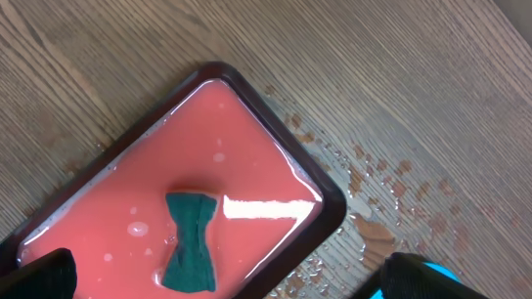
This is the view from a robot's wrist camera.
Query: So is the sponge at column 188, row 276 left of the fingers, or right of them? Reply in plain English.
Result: With respect to the fingers, the sponge at column 188, row 276 is located on the left.
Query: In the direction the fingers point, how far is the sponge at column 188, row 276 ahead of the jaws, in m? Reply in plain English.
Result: Along the tool axis, the sponge at column 188, row 276 sits beyond the tool tip by 0.133 meters.
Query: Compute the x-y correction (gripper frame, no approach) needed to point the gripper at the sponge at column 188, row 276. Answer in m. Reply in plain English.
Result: To center the sponge at column 188, row 276 on the tool axis, the gripper moves 0.036 meters left and 0.148 meters down.
